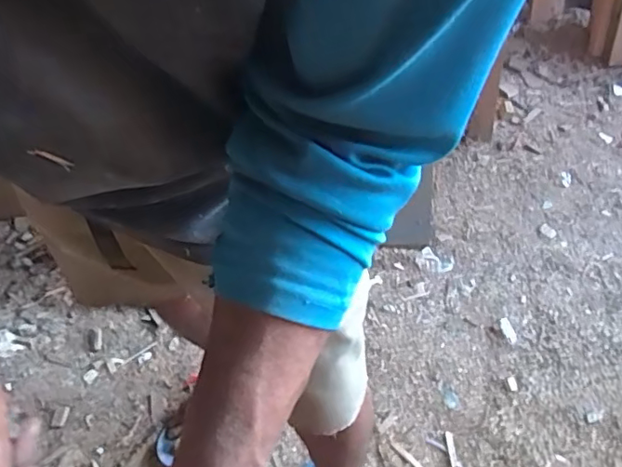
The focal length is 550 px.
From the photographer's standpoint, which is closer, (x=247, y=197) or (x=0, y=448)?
(x=0, y=448)

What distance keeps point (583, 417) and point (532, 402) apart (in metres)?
0.098

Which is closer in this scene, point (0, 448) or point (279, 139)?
point (0, 448)

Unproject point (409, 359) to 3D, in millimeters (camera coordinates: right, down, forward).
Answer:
(210, 269, 1129)

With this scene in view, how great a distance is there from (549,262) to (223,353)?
1.132 m

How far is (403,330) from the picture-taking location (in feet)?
3.851

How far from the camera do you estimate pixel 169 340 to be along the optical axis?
1202mm

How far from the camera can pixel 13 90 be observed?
26.6cm

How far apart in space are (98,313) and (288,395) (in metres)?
1.067

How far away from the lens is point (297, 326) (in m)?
0.290

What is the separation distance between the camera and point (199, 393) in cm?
30.4

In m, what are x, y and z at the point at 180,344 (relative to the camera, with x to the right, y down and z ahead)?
(-0.272, 0.241, 1.190)

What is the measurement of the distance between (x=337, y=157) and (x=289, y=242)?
0.050 metres

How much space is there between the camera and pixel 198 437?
0.951 feet

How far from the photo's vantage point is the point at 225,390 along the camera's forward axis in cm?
29.0

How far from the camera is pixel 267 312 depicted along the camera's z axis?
289mm

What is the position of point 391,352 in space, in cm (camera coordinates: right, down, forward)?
(17.4, 25.4, 113.9)

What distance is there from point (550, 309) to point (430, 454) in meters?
0.435

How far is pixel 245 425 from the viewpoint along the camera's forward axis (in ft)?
0.927

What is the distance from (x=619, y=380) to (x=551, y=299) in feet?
0.737
